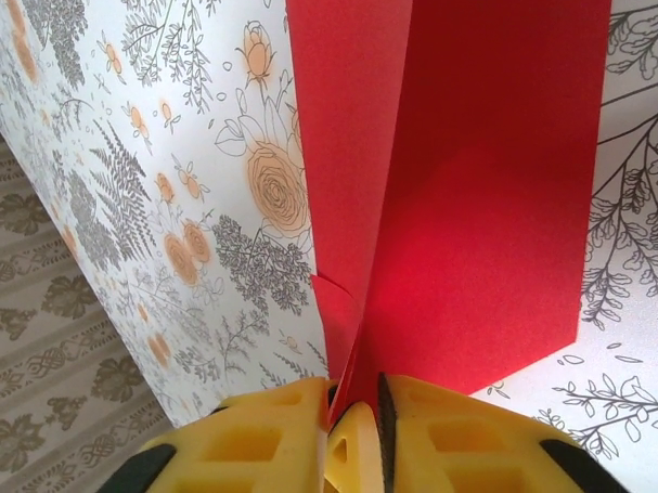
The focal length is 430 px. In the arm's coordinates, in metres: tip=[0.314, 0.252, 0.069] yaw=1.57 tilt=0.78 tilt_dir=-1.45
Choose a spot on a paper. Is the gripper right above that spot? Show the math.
Paper: pixel (488, 190)
Where the gripper would land: (457, 304)
Gap right in the image ≈ 0.001 m
Gap up in the image ≈ 0.033 m
Image right, in the arm's axes = (cos(yaw), sin(yaw)) = (cos(1.57), sin(1.57)) = (0.001, 1.000)
Image up, in the arm's axes = (-sin(yaw), cos(yaw)) = (-1.000, 0.001)
Move = gap right × image right + gap up × image up = 0.001 × (0.001, 1.000) + 0.033 × (-1.000, 0.001) = (-0.033, 0.001) m
New position = tip + move = (0.314, 0.252) + (-0.033, 0.001) = (0.281, 0.253) m
Distance to move = √((-0.033)² + 0.001²) = 0.033 m
Lined up (within 0.02 m)? 0.033 ≥ 0.02, so no
